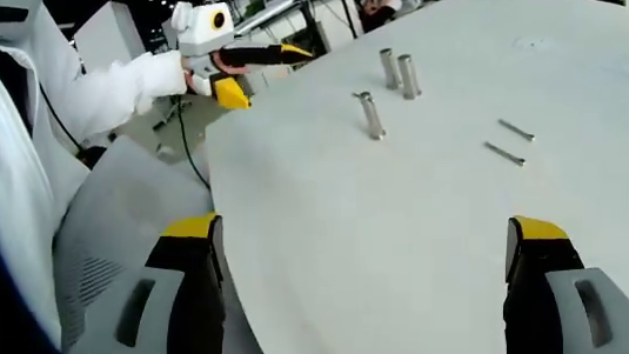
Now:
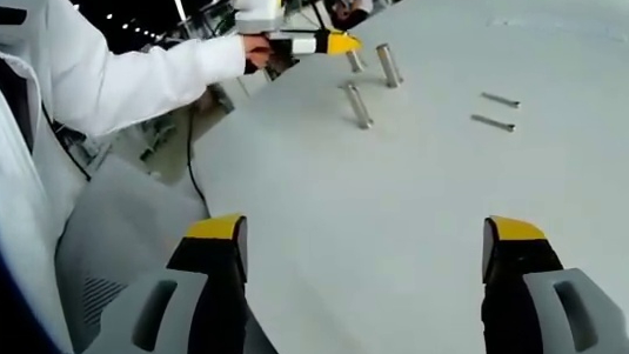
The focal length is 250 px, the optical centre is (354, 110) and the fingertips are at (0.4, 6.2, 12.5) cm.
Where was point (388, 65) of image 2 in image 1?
[407, 76]
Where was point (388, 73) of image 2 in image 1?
[406, 85]
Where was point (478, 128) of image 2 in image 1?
[488, 157]
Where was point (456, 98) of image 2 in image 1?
[471, 121]
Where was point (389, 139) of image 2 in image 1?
[400, 154]
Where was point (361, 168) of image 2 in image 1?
[366, 181]
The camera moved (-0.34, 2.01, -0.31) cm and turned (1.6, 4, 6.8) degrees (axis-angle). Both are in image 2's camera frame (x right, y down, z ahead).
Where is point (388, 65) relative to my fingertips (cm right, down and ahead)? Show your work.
In image 1: (407, 76)
Lens distortion: small
With the camera's turn undone = (407, 76) rotated by (-1.6, -4, -6.8) degrees = (385, 79)
Shift in y = 79 - 65 = 14 px
Pixels from centre = 79 - 110 = -31 px
Depth = (focal length · move down - pixels from centre · move ahead) / shift = (250 · 2.01 - (-31) · (-0.31)) / 14 = (502.5 - 9.61) / 14 = 492.89 / 14 = 35.2 cm
Right of the camera ≈ 4.9 cm
Down from the camera ≈ -6.4 cm
Offset = (right, down, depth) - fingertips = (4.9, -6.4, 35.2) - (0.4, 6.2, 12.5) = (4.5, -12.6, 22.7) cm
Between the fingers? no
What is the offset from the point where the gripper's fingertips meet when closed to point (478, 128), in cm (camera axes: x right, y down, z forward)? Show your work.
In image 1: (488, 157)
Lens distortion: too large to triangulate
Depth by eye ≈ 23.7 cm
Right of the camera ≈ 12.9 cm
Down from the camera ≈ 1.9 cm
Offset = (right, down, depth) - fingertips = (12.9, 1.9, 23.7) - (0.4, 6.2, 12.5) = (12.5, -4.3, 11.2) cm
Between the fingers? no
